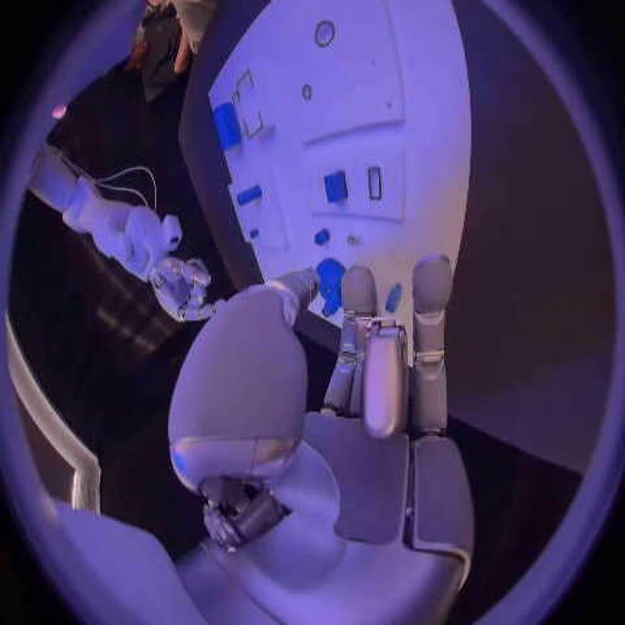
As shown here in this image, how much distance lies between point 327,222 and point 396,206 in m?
0.089

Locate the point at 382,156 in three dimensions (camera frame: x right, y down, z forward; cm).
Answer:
(5.4, -10.3, 11.7)

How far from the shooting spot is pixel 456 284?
0.135m

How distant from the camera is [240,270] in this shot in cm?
51.6

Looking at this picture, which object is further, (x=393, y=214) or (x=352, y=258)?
(x=352, y=258)

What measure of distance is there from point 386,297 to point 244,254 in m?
0.377

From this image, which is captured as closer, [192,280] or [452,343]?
[452,343]

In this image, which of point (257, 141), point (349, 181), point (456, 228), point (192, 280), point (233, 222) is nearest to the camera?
point (456, 228)

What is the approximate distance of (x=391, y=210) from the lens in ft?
0.448

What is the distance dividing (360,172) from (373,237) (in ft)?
0.181

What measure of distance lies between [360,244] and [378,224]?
31mm

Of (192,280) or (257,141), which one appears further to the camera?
(192,280)

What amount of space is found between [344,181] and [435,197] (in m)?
0.083

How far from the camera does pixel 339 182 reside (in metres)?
0.145

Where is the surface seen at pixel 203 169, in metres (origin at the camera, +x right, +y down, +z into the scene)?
(-0.306, -0.311, 0.360)

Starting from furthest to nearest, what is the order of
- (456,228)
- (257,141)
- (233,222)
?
(233,222), (257,141), (456,228)

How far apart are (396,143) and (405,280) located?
107 mm

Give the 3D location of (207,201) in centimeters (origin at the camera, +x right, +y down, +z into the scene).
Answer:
(-33.4, -27.5, 44.0)

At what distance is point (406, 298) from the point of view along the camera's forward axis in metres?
0.180

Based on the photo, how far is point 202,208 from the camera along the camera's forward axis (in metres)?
0.515

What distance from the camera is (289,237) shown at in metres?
0.264

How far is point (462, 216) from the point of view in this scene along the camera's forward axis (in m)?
0.101

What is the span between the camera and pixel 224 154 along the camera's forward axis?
0.263m
